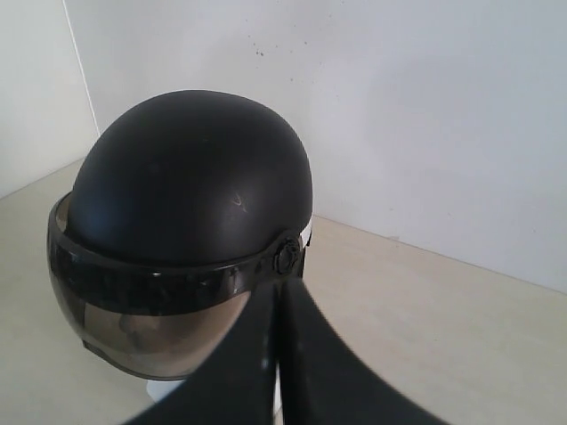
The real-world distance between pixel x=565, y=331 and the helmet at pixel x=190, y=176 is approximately 0.638 m.
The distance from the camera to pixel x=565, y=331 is 0.661 m.
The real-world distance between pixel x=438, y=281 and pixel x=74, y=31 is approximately 0.967 m.
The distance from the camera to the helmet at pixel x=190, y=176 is 0.286 m.
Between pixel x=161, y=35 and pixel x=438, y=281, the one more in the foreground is pixel x=438, y=281.
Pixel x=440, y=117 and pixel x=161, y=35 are 0.578 m apart.
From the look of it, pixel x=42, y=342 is 0.666 m from the camera.
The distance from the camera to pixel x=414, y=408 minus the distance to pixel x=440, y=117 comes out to -0.613 m.
